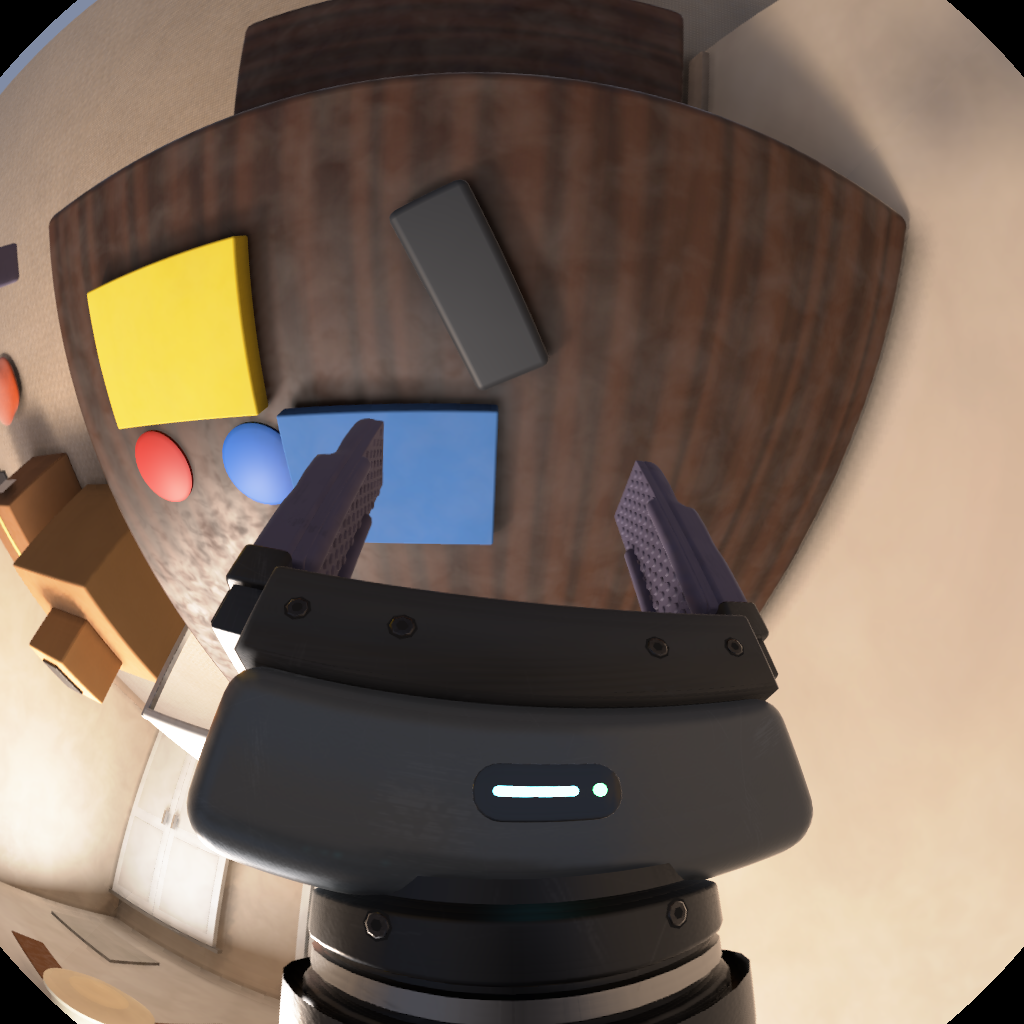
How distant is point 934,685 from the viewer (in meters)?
0.244

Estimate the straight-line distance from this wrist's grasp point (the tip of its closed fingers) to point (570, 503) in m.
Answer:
0.301

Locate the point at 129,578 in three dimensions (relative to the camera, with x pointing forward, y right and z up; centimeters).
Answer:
(100.7, -141.2, -24.6)

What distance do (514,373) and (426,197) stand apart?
170 millimetres

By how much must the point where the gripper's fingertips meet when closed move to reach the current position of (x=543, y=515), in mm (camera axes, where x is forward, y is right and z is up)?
(302, 37, -20)

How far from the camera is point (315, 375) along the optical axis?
1.137 ft

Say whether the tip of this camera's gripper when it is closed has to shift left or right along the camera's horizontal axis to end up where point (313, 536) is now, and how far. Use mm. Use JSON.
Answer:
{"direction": "left", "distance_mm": 44}

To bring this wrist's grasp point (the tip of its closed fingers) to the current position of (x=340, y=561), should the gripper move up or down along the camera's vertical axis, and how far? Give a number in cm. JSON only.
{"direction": "down", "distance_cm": 3.0}

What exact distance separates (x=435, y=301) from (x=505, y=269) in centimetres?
6.3

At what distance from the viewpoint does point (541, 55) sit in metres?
0.289

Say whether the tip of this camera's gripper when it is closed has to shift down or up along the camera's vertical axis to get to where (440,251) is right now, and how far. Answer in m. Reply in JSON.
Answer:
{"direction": "up", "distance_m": 0.190}

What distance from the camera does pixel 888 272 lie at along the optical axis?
0.860 ft

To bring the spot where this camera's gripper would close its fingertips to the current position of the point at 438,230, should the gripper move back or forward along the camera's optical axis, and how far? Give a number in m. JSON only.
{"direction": "forward", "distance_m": 0.107}

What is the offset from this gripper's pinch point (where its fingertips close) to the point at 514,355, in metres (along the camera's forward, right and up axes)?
(0.173, 0.004, 0.117)

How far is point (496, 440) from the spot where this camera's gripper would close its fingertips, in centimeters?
23.0

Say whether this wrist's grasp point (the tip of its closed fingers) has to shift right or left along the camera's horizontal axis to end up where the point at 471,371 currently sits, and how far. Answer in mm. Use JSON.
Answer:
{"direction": "left", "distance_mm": 33}

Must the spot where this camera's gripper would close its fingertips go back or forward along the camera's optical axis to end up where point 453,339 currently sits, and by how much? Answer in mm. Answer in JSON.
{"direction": "forward", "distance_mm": 165}

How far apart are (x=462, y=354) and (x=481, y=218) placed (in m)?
0.118

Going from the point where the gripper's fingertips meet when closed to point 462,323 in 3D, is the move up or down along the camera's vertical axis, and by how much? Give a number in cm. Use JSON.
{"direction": "up", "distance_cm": 14.0}

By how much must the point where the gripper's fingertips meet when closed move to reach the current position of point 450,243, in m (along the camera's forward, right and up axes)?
(0.114, -0.046, 0.195)
